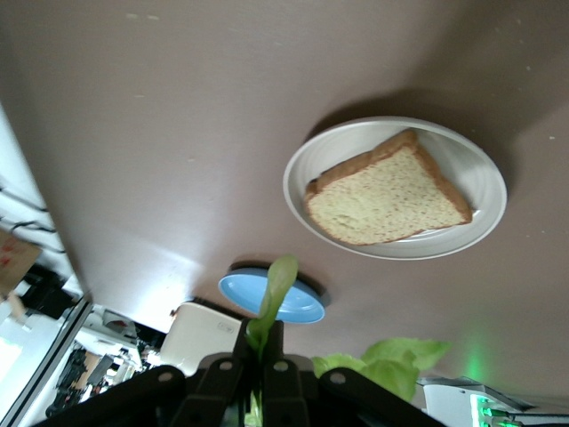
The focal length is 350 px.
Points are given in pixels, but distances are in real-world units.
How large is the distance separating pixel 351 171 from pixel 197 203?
249 mm

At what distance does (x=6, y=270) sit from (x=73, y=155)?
25.41 inches

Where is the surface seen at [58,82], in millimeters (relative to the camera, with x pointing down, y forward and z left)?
(-140, 359, 241)

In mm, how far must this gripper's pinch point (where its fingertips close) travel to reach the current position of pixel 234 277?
461

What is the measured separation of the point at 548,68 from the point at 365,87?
0.383 ft

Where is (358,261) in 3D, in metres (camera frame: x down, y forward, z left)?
(0.064, 0.481, -0.101)

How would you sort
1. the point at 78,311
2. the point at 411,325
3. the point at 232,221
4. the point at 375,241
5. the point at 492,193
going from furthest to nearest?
the point at 78,311, the point at 411,325, the point at 232,221, the point at 375,241, the point at 492,193

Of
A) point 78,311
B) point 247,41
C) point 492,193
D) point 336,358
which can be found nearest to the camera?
point 336,358

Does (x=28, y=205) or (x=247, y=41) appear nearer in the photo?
(x=247, y=41)

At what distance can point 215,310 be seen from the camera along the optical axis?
837mm

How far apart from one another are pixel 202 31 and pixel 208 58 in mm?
22

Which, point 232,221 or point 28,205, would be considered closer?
point 232,221

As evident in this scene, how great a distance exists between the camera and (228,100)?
0.314 m

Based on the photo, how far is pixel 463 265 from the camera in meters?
0.419

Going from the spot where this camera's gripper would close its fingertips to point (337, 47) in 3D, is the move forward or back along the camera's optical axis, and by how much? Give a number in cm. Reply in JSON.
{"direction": "forward", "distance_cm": 8.2}

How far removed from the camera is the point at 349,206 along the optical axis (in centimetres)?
34.5

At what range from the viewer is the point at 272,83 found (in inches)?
11.25

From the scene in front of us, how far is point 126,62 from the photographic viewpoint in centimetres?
31.2

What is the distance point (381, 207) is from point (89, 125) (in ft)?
1.142

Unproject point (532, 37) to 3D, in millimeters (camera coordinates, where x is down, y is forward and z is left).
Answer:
(-108, 207, -149)

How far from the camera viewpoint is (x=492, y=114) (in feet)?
0.830

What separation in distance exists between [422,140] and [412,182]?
0.121ft

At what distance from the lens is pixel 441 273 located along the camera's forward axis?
0.446m

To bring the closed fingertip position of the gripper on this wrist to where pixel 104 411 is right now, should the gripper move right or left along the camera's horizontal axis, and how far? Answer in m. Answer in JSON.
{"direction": "left", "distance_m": 0.039}

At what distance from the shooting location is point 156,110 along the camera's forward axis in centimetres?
35.1

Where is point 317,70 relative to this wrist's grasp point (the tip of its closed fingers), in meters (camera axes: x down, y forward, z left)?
(-0.171, 0.101, -0.035)

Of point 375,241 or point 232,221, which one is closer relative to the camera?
point 375,241
